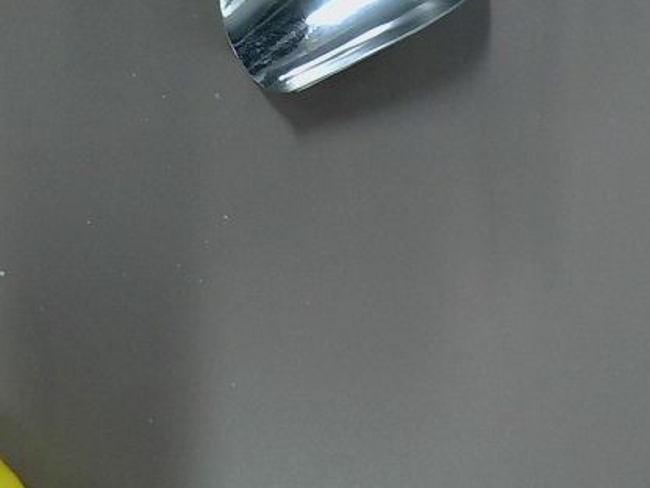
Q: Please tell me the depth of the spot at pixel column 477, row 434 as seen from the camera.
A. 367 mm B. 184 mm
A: A
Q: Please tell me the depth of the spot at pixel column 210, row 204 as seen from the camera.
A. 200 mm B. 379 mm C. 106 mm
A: B
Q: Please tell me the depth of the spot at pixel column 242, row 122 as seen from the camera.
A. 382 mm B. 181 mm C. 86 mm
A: A
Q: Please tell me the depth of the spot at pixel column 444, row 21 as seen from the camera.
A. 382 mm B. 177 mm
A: A
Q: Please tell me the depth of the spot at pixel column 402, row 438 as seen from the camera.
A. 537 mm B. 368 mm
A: B
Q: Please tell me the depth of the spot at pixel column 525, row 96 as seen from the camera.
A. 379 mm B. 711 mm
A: A
